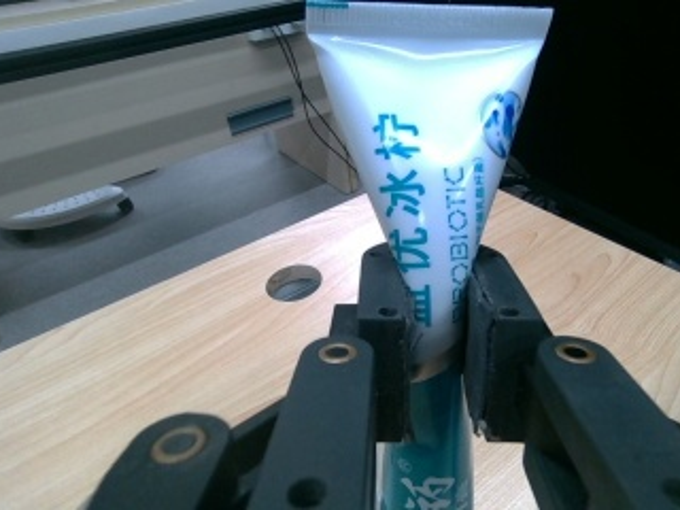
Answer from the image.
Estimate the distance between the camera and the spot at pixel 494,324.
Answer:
approximately 7.5 centimetres
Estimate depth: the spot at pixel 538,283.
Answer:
approximately 36.8 centimetres
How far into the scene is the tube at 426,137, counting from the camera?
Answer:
approximately 8.1 centimetres
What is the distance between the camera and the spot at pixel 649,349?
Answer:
approximately 29.9 centimetres
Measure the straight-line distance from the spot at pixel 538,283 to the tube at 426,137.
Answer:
approximately 32.6 centimetres
